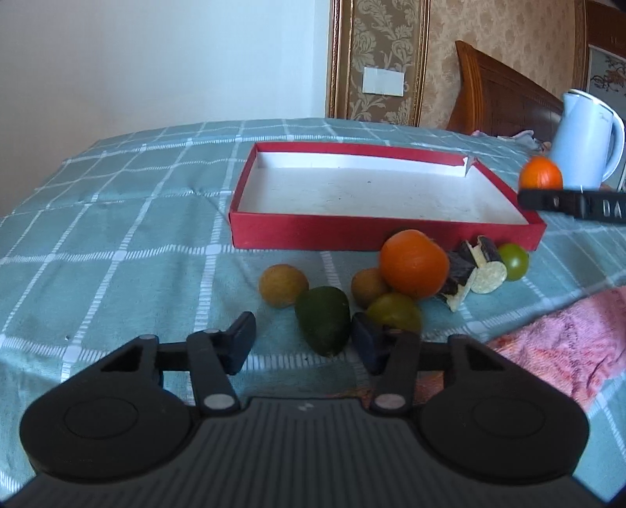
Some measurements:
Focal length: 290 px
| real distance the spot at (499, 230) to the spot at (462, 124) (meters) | 1.062 |
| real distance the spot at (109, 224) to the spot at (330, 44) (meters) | 0.776 |
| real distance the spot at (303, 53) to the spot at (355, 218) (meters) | 0.816 |
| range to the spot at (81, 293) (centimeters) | 17.6 |
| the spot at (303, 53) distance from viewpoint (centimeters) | 77.2 |
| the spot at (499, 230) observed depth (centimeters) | 22.1 |
